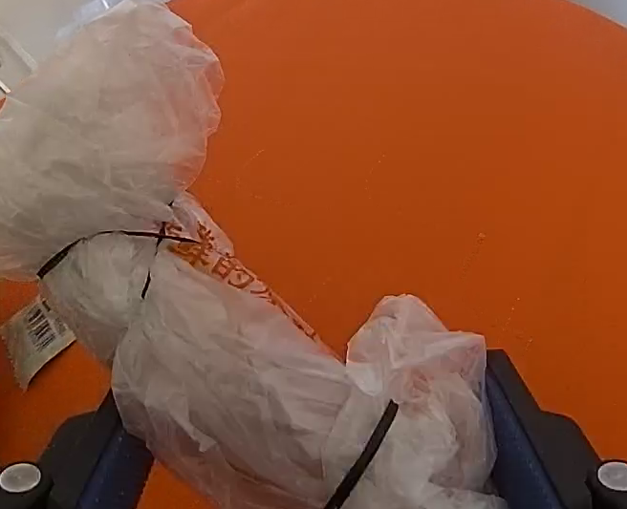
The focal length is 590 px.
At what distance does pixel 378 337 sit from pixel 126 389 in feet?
0.143

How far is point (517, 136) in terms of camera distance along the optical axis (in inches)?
6.80

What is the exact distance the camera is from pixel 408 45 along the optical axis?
0.211 m

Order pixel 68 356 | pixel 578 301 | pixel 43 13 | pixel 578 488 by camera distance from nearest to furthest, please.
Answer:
pixel 578 488, pixel 578 301, pixel 68 356, pixel 43 13

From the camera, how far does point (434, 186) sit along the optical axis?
0.175m

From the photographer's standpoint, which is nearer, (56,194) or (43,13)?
(56,194)

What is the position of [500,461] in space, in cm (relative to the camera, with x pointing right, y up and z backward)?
(3.1, -3.5, -9.2)

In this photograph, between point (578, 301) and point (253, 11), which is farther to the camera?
point (253, 11)

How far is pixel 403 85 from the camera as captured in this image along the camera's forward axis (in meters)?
0.201

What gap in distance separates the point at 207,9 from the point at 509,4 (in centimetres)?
15.6

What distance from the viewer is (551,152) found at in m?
0.165

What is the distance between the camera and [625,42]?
173mm

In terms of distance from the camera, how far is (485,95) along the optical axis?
7.29 inches

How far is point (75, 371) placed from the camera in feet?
0.624

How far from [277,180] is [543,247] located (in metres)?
0.092

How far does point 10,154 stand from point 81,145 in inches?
0.66

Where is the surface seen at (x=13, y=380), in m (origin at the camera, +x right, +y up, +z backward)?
(-0.113, -0.050, -0.200)

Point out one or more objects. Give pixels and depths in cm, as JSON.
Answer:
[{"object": "rolled plastic bag", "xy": [251, 344], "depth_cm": 9.7}]
